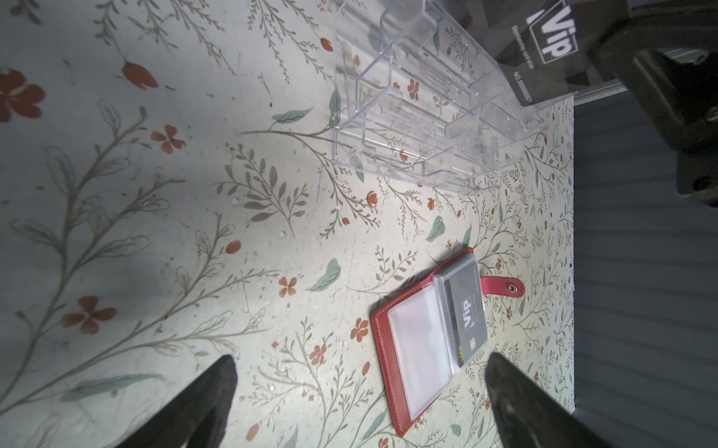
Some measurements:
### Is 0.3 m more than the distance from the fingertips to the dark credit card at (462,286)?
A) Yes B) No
A

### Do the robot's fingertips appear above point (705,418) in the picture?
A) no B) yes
B

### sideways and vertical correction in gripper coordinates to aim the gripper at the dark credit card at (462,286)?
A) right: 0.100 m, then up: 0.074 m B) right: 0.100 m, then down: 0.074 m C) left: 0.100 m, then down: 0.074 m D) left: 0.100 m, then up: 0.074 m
B

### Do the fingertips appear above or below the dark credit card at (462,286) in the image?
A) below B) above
A

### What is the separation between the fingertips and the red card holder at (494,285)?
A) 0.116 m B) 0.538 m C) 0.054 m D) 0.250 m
D

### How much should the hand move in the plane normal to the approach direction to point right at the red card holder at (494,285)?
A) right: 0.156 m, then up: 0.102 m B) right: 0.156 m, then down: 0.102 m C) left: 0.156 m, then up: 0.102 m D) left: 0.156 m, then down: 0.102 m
B

